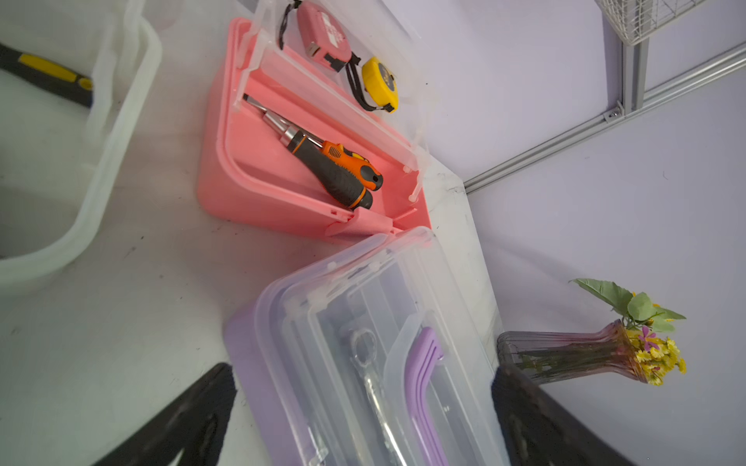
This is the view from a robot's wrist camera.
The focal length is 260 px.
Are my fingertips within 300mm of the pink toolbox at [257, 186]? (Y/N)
Y.
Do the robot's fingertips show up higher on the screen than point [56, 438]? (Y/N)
Y.
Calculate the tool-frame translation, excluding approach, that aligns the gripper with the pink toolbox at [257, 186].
Left 74mm, then up 33mm.
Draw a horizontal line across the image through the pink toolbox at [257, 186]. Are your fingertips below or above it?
Below.
